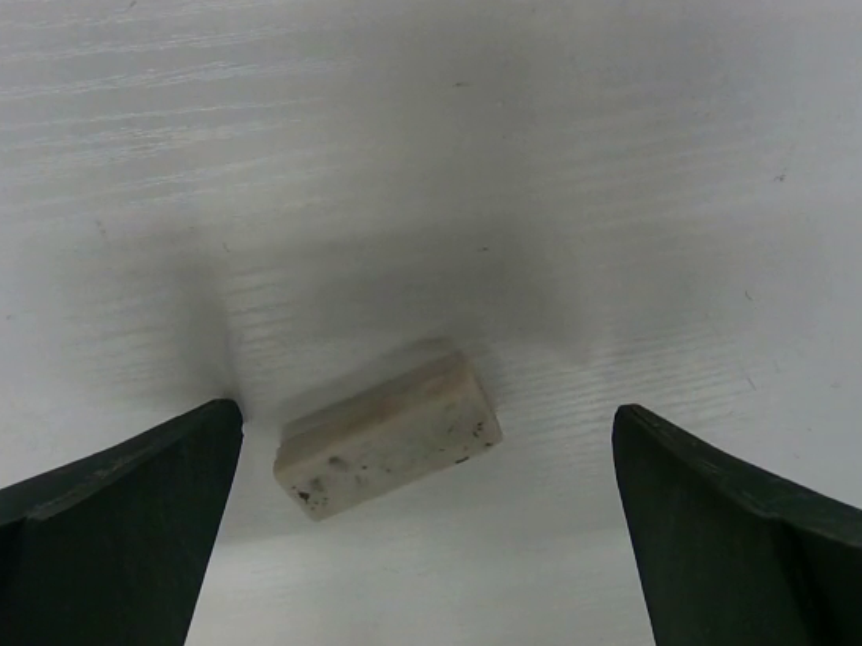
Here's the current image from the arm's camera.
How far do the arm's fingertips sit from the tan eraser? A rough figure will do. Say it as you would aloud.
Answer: one centimetre
